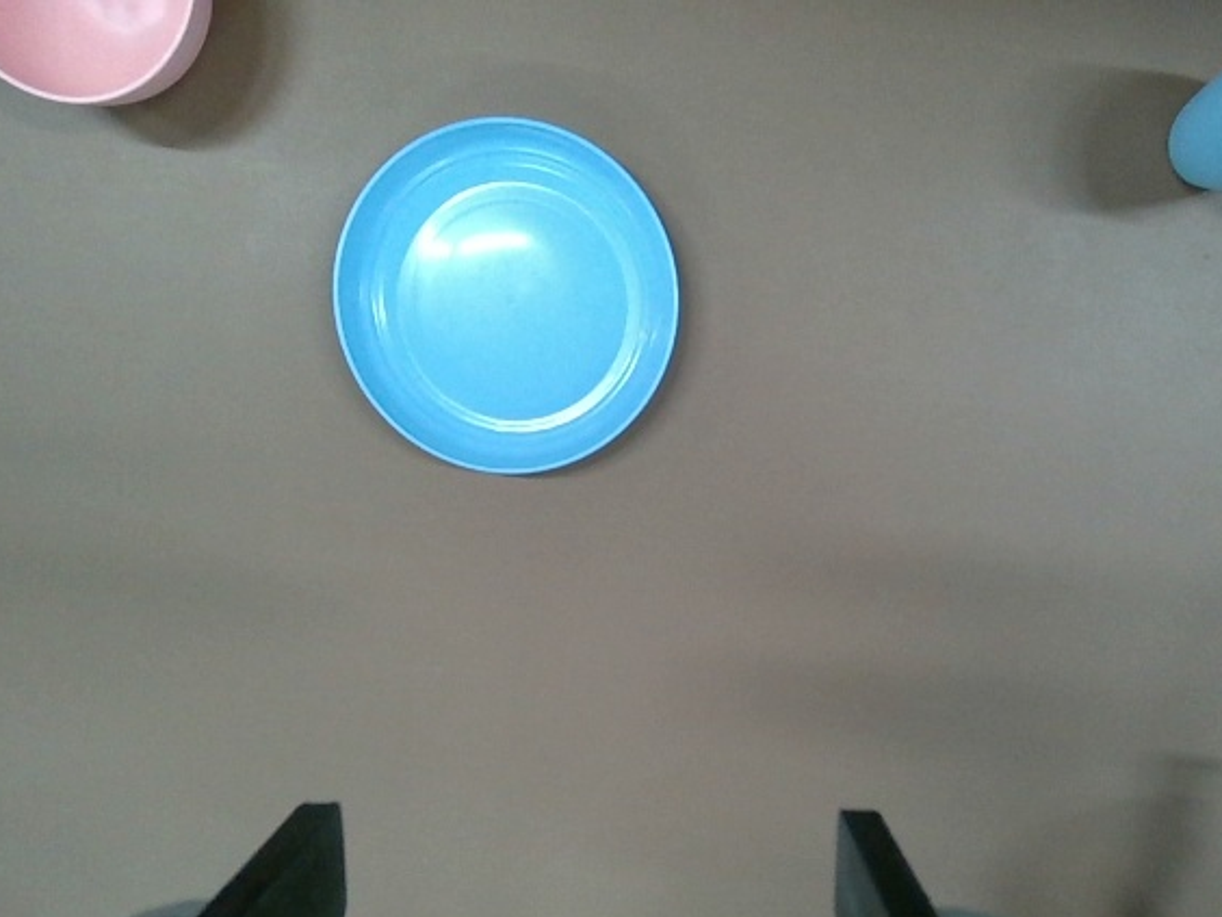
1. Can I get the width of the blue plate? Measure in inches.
approximately 7.9 in
